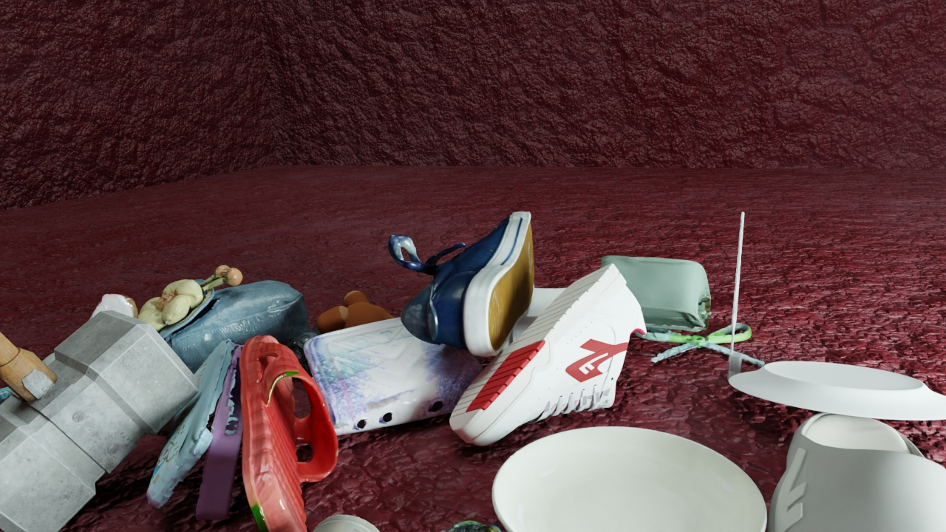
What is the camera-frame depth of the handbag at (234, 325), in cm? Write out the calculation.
Opposite edges: (159, 334), (301, 294)
True span parallel to the image plane ≈ 17.7 cm
Span in the image = √((301 − 159)² + (334 − 294)²) = 148 px
Focal length ≈ 680 px
Depth = focal length × true span / span in the image = 680 × 17.7 / 148 = 81.3 cm
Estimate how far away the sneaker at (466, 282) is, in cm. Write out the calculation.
Opposite edges: (388, 251), (533, 251)
True span parallel to the image plane ≈ 15.9 cm
Span in the image = 533 − 388 = 145 px
Depth = focal length × true span / span in the image = 680 × 15.9 / 145 = 74.6 cm
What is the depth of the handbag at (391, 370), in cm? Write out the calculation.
Opposite edges: (321, 392), (476, 358)
True span parallel to the image plane ≈ 15.8 cm
Span in the image = √((476 − 321)² + (392 − 358)²) = 159 px
Depth = focal length × true span / span in the image = 680 × 15.8 / 159 = 67.6 cm
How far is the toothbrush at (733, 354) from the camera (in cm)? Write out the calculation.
Opposite edges: (741, 212), (738, 373)
True span parallel to the image plane ≈ 16.0 cm
Span in the image = √((741 − 738)² + (373 − 212)²) = 161 px
Depth = focal length × true span / span in the image = 680 × 16.0 / 161 = 67.6 cm
